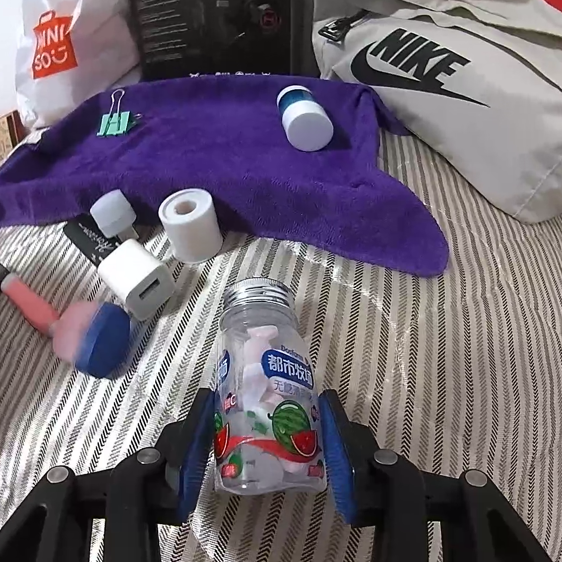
(1) Confirm or deny: the white tape roll at pixel 186,213 is wider than 5 centimetres. Return a boolean.
Solution: False
(2) Depth estimate for the grey Nike bag at pixel 481,106, please. Use centimeters.
Solution: 14.5 centimetres
